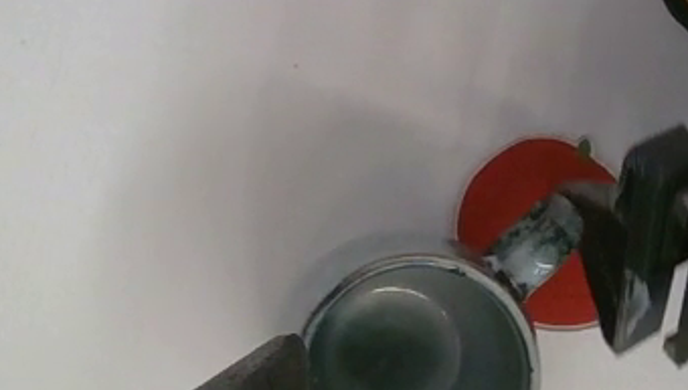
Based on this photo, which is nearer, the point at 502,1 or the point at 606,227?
the point at 606,227

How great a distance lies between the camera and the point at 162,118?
36.2 cm

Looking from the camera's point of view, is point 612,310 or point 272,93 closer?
point 612,310

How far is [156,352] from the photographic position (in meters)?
0.356

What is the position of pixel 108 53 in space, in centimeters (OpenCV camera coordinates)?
(-8.8, -5.4, 36.2)

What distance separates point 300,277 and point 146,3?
0.122 metres

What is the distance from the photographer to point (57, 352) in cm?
35.4

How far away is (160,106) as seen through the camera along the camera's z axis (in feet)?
1.187

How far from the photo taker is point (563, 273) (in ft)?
1.195

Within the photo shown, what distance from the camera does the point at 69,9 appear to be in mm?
363

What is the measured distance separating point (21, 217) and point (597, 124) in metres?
0.233

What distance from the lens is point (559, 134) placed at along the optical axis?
369 mm

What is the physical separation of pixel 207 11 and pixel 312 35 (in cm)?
4.1

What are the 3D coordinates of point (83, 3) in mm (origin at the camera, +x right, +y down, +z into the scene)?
(-96, -73, 363)

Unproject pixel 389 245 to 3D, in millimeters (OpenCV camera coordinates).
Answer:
(20, 21, 362)

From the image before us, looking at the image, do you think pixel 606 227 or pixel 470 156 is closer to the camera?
pixel 606 227

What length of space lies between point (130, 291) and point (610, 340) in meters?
0.185

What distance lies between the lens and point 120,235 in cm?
35.8

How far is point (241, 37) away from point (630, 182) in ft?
0.583

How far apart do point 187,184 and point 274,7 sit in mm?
79

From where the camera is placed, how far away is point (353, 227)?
1.188 ft
